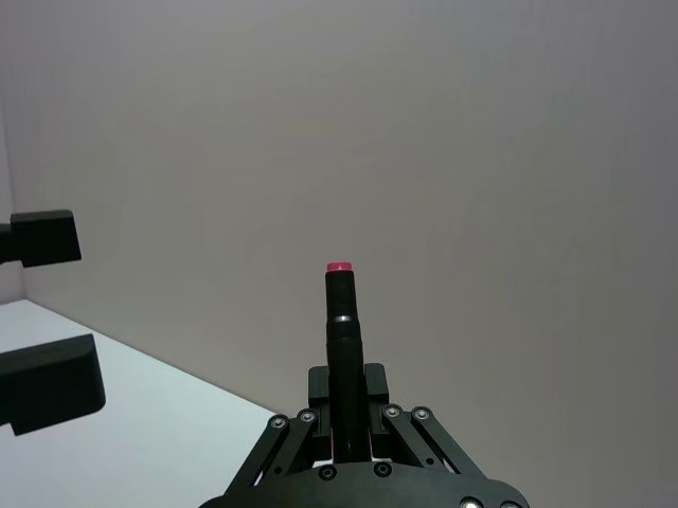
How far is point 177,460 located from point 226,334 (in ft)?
0.50

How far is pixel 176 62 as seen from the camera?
1.566 feet

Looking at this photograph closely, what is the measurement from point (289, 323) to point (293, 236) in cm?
9.9

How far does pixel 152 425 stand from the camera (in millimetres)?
457

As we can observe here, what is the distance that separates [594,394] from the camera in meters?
0.32

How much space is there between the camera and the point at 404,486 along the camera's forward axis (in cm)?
9.8

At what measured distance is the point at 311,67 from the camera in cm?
39.3

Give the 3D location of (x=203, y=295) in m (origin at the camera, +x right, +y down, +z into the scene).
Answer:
(-0.169, 0.052, 0.527)

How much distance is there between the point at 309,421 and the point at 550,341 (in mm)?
262

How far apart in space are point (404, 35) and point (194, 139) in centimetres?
26.7

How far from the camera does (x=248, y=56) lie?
0.43 m

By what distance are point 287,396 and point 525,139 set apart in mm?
365

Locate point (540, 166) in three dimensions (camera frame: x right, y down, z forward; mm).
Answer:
(152, -66, 310)

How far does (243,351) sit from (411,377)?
0.22 meters

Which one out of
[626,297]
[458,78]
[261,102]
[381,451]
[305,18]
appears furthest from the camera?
[261,102]

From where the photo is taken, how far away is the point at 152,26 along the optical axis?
486 millimetres

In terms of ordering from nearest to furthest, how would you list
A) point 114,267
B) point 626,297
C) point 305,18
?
point 626,297 → point 305,18 → point 114,267

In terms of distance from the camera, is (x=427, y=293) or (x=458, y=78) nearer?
(x=458, y=78)

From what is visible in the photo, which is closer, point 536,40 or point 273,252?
point 536,40

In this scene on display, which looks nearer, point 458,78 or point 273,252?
point 458,78

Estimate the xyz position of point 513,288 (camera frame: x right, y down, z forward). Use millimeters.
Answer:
(142, 27, 336)

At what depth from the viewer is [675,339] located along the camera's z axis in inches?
11.27

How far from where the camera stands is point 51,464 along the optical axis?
15.75 inches
